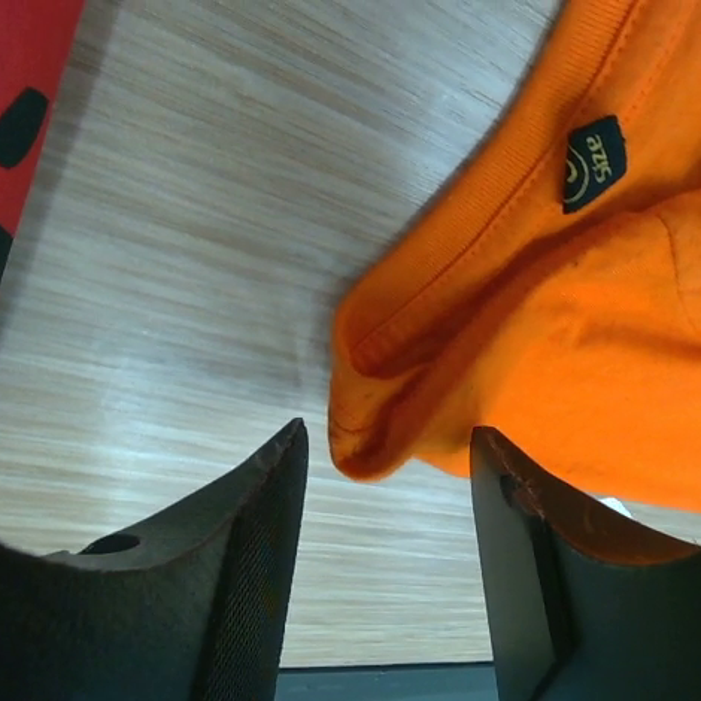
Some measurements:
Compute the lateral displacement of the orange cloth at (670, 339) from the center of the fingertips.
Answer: Right by 75 mm
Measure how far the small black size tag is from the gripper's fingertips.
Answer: 81 mm
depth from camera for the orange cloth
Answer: 157 mm
